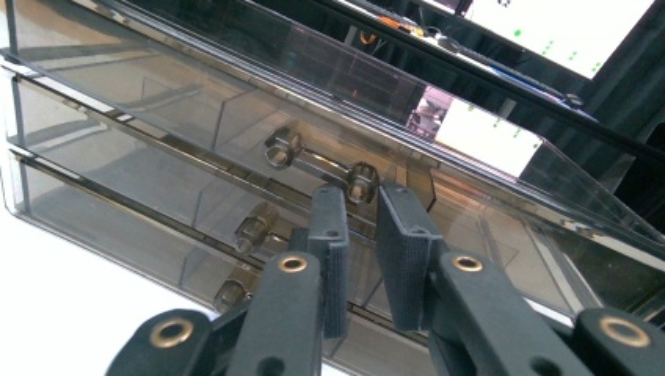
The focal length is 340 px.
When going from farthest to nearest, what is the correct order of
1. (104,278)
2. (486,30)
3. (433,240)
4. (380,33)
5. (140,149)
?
(486,30) > (380,33) > (104,278) > (140,149) > (433,240)

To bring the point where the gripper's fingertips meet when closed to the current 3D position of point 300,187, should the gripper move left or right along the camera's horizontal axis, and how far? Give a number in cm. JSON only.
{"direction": "left", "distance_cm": 1.8}

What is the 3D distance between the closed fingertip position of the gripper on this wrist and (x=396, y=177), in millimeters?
24

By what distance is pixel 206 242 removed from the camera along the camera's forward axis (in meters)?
0.13

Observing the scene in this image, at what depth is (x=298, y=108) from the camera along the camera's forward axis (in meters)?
0.09

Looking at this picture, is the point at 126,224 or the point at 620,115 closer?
the point at 126,224

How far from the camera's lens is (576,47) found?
1.34 meters

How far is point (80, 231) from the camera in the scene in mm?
143

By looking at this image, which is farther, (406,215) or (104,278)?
(104,278)

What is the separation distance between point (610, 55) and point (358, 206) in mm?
1738

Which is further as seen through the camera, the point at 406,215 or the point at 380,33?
the point at 380,33

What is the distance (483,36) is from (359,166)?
162.7 cm

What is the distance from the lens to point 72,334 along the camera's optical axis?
120mm

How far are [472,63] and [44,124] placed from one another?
1.14m

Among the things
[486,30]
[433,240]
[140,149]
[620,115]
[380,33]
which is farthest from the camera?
[620,115]

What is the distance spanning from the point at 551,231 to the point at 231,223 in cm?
10.1

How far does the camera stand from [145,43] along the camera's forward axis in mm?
88

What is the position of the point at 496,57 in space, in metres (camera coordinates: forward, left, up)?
(1.479, -0.718, 0.571)

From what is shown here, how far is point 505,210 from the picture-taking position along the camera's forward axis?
0.09m

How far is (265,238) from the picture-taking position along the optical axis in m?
0.11

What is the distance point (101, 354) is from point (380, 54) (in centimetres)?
182.8

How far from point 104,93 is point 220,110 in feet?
0.14

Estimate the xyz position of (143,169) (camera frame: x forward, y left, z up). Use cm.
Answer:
(12.3, 6.8, 0.7)

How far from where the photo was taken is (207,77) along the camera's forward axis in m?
0.09

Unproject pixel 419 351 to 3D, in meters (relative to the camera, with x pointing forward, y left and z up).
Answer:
(0.121, -0.031, -0.058)

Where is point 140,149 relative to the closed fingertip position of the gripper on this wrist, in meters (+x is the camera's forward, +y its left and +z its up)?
(0.007, 0.076, 0.020)

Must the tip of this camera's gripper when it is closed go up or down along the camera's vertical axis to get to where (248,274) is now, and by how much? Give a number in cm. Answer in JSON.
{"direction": "down", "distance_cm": 2.5}
